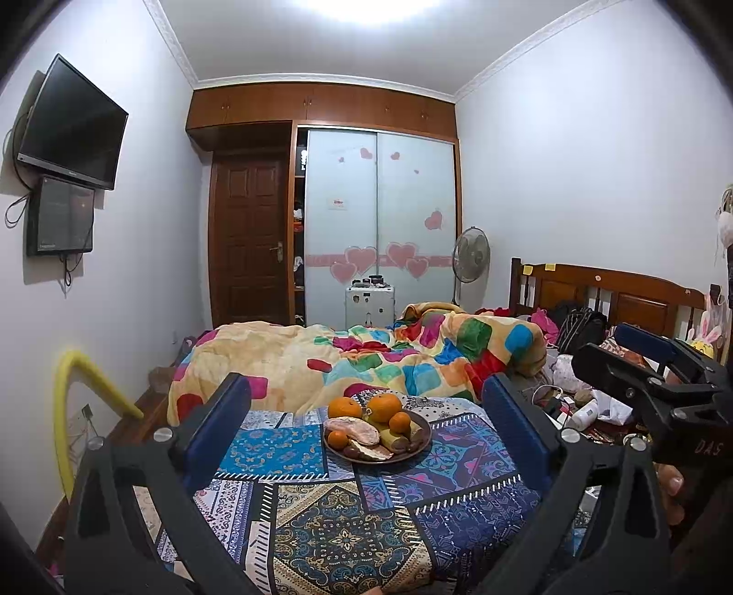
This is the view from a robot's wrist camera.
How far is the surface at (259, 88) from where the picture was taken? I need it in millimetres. 1889 mm
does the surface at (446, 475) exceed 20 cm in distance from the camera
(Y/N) Y
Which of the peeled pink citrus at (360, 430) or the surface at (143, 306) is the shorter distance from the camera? the peeled pink citrus at (360, 430)
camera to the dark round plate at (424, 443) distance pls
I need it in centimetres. 43.2 cm
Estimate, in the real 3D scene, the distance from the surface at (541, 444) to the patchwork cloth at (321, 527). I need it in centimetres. 33.6 cm
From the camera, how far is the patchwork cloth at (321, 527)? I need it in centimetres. 26.4 cm
